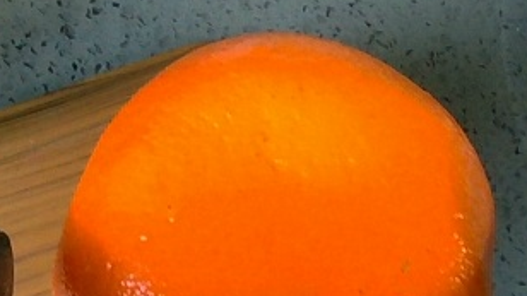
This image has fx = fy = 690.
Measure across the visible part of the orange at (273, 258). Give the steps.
Real size ≈ 6.2 cm
Edge pixels: (65, 229), (490, 289)
Size in pixels = sqrt((490 - 65)^2 + (289 - 229)^2) = 429 px
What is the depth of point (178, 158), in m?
0.095
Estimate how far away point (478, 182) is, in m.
0.100
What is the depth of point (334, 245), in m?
0.091
